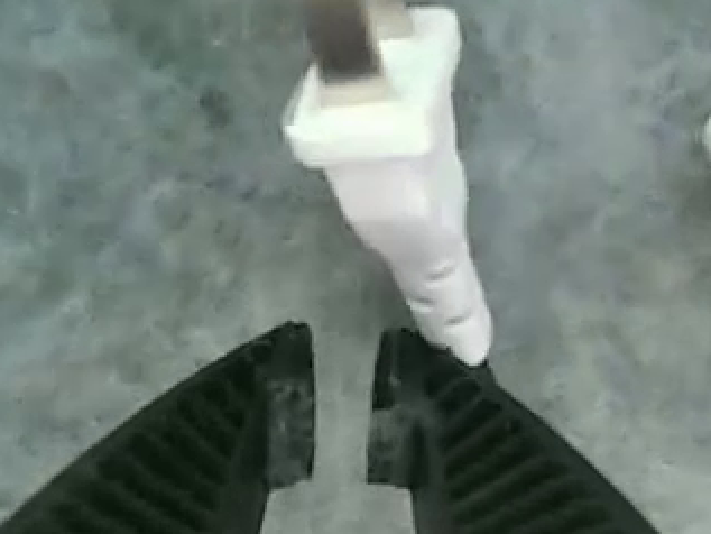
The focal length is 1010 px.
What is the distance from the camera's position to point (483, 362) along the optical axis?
0.13 metres

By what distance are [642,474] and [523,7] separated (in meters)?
0.07

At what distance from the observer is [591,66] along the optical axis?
0.354ft

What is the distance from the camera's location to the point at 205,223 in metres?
0.12

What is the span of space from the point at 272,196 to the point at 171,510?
0.125ft

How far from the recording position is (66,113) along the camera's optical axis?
115 mm

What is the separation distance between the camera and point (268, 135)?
0.377ft

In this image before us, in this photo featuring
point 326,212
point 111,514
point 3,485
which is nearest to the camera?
point 111,514

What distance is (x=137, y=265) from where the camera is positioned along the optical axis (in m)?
0.13

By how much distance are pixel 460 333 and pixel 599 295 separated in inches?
0.76

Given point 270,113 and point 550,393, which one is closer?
point 270,113

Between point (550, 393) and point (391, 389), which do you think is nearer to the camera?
point (391, 389)

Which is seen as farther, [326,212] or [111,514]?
[326,212]

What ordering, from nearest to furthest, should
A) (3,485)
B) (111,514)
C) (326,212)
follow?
(111,514) → (326,212) → (3,485)

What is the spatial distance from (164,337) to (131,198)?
0.068ft

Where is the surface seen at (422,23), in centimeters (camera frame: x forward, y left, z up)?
(10.2, -0.7, 2.5)

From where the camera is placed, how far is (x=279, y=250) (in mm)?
124

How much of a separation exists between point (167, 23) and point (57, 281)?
3.8 cm

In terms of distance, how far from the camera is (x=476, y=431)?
109 millimetres

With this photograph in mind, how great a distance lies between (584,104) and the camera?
11.0 cm

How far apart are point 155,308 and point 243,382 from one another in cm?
2.1

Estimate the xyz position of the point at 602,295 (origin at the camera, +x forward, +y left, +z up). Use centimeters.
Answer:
(12.5, -3.1, -0.3)

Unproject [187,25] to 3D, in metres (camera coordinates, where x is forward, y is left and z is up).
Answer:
(0.108, 0.018, 0.026)
